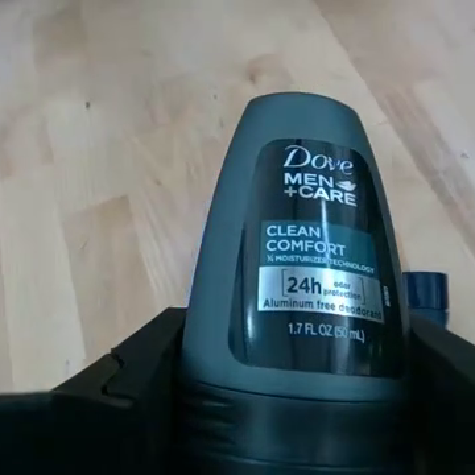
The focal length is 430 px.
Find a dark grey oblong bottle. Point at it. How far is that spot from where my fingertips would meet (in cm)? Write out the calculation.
Where the fingertips would meet: pixel (287, 317), depth: about 11.0 cm
Dark grey oblong bottle: pixel (294, 387), depth: about 7.2 cm
Forward = object depth - fingertip depth = 7.2 - 11.0 = -3.8 cm
Right of the fingertips: about -0.2 cm
Down from the fingertips: about 0.5 cm
Total distance = sqrt(forward^2 + right^2 + down^2) = sqrt((-3.8)^2 + (-0.2)^2 + 0.5^2) = 3.8 cm
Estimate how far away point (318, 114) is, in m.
0.10
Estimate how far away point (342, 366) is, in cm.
7.4
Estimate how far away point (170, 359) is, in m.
0.08
